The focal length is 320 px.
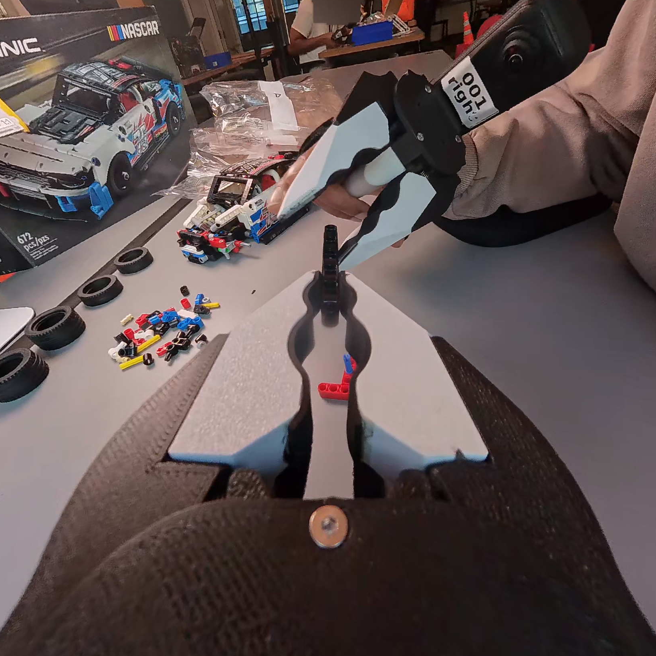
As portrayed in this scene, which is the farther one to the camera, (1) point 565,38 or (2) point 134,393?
(2) point 134,393

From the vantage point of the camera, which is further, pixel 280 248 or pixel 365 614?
pixel 280 248

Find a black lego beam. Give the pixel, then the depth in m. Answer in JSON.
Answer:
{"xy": [330, 254], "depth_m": 0.164}

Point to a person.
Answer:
(309, 33)

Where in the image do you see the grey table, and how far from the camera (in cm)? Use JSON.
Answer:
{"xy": [529, 337], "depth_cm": 23.8}

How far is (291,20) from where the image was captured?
9.792ft

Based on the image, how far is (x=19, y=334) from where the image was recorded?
1.145 ft

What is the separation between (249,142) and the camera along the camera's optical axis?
0.478m

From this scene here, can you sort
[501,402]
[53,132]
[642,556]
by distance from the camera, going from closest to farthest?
1. [501,402]
2. [642,556]
3. [53,132]

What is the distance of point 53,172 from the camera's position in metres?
0.442

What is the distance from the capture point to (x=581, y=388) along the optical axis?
0.205 meters

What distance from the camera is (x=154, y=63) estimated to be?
512mm

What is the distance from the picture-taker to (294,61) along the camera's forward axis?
2.426 m

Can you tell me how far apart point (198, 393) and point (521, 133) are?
33.3 centimetres

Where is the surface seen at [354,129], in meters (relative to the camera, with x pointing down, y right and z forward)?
(-0.118, 0.015, 0.181)

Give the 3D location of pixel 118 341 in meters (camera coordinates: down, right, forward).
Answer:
(0.010, -0.198, 0.308)

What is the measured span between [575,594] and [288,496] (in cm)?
16.5

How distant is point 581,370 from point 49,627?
263mm

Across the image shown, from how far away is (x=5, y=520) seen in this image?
20.8 cm

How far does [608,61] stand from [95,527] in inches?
16.52

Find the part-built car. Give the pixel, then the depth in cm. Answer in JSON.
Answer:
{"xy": [234, 221], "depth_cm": 41.0}
